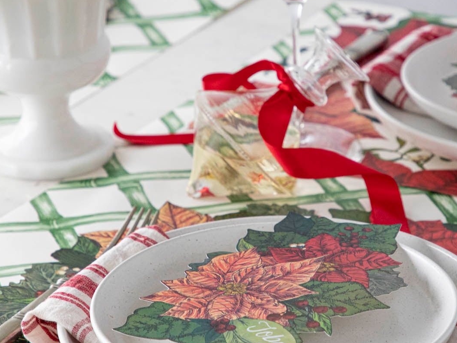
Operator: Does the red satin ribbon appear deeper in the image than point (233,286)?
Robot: Yes
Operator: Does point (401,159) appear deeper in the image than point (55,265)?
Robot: Yes
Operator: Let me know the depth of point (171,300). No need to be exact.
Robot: 0.71 meters
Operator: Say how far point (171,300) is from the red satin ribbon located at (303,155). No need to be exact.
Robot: 0.26 meters
